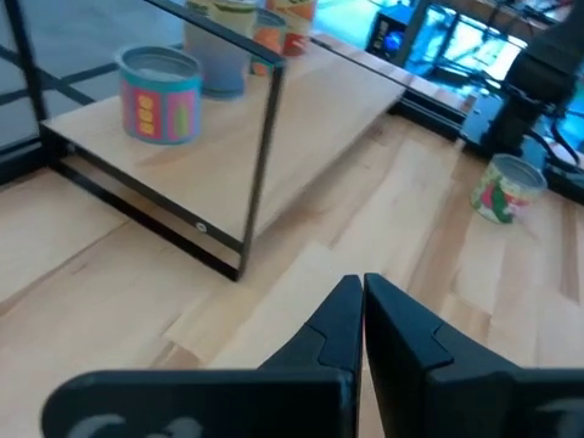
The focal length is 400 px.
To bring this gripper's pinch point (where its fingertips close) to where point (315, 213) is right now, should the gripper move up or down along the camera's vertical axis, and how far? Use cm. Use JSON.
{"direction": "up", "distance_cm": 2.6}

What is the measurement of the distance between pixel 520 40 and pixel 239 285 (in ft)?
5.758

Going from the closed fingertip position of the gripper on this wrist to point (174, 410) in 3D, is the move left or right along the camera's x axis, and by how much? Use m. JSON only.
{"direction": "left", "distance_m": 0.030}

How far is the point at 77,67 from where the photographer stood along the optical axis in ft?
6.927

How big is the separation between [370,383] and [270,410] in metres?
0.266

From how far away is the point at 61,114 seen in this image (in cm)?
34.4

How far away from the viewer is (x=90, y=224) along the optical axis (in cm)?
32.7

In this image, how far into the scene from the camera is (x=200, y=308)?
11.51 inches

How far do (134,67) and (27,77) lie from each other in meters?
0.074

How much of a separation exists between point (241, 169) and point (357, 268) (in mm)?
134

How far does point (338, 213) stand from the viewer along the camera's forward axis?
40.1 centimetres

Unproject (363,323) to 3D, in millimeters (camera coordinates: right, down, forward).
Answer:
(14, 21, 78)

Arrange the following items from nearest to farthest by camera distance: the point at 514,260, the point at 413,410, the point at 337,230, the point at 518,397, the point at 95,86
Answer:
the point at 518,397, the point at 413,410, the point at 337,230, the point at 514,260, the point at 95,86

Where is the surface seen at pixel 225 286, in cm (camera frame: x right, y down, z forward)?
(-5.1, 5.2, 31.1)

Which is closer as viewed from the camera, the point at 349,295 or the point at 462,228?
the point at 349,295

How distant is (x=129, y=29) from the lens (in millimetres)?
2567

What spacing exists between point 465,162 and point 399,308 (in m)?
0.522

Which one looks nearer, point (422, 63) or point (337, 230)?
point (337, 230)

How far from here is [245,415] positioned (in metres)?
0.036

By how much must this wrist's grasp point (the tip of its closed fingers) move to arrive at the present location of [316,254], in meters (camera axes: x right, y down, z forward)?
(0.004, 0.012, 0.246)

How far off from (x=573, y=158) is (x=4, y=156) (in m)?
0.702

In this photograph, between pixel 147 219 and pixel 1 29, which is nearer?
pixel 147 219

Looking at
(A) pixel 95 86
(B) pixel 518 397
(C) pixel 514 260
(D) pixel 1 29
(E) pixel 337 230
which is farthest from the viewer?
(D) pixel 1 29

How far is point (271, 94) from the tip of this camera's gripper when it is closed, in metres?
0.131

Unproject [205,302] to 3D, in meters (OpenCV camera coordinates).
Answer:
(-0.063, 0.062, 0.297)

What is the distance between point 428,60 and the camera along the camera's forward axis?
2.721 m

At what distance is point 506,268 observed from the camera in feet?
1.303
